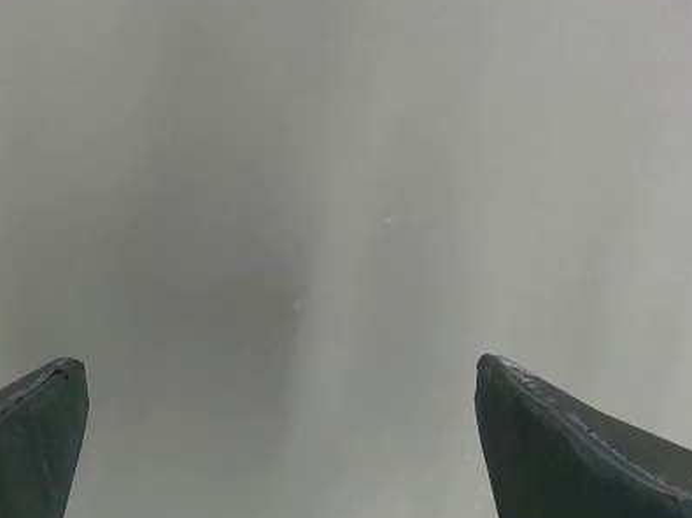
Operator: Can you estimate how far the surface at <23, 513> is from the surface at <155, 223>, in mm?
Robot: 114 mm
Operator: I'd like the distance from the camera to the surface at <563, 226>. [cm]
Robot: 23.7 cm
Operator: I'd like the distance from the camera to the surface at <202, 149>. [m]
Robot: 0.213 m
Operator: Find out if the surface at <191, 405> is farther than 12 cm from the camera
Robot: Yes
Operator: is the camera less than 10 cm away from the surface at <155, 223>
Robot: No
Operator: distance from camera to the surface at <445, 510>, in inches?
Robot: 8.7 in
